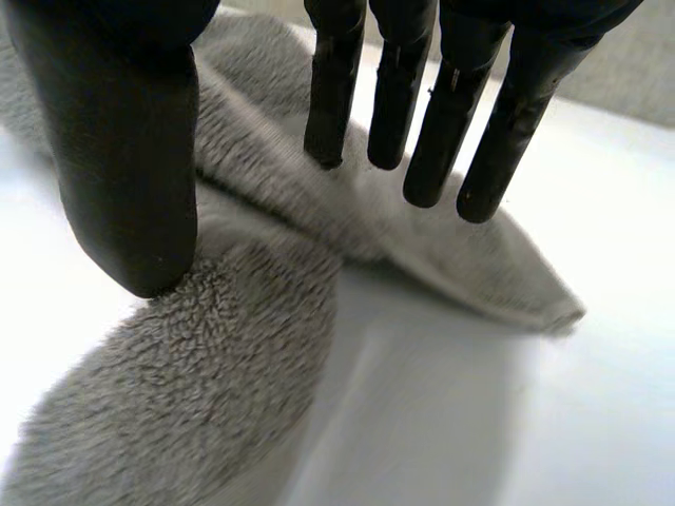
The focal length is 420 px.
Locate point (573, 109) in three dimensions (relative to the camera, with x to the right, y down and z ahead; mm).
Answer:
(318, -187, 547)

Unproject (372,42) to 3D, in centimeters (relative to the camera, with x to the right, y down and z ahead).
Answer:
(6.6, -35.1, 70.0)

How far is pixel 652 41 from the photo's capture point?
499mm

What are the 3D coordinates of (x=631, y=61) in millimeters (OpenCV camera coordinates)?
(375, -237, 518)

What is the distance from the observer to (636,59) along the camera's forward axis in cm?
51.5

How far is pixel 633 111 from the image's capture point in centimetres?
53.7

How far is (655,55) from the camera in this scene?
0.503 meters

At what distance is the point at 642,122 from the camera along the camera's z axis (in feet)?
1.747

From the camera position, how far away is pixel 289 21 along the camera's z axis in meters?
0.786

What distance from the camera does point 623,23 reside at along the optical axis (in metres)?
0.507

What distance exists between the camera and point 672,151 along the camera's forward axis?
1.495 feet

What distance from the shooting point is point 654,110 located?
20.68 inches
